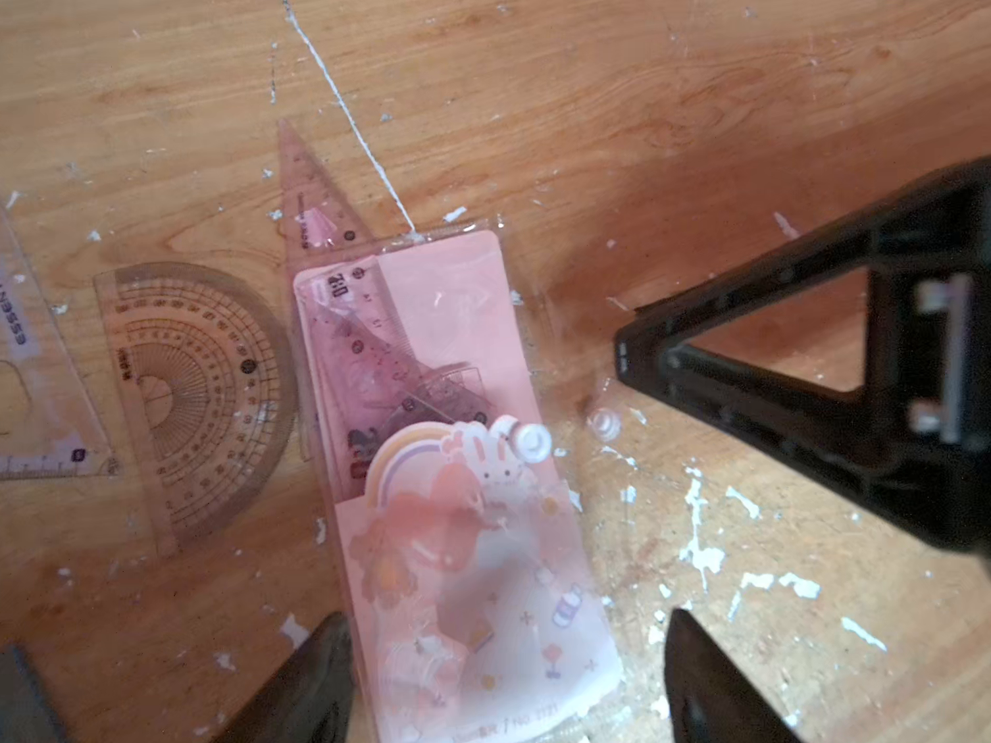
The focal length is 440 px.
**Question:** Is the protractor at 197,338 to your left, gripper-wise?
**Answer:** Yep.

**Question:** In gripper-forward terms, how far away is the pink ruler set pouch at 486,645 from the tips? [millimeters] Tell me briefly.
**Answer:** 29 mm from the fingertips.

**Question:** how much do we translate the arm in the plane normal to the approach direction to target the pink ruler set pouch at 486,645
[millimeters] Answer in a sentence.
**Answer:** You'd go 6 mm left and 47 mm down.

**Question:** How far must the end effector move forward until its tips are level with the protractor at 197,338? [millimeters] Answer in a sentence.
**Answer:** It's 89 mm.

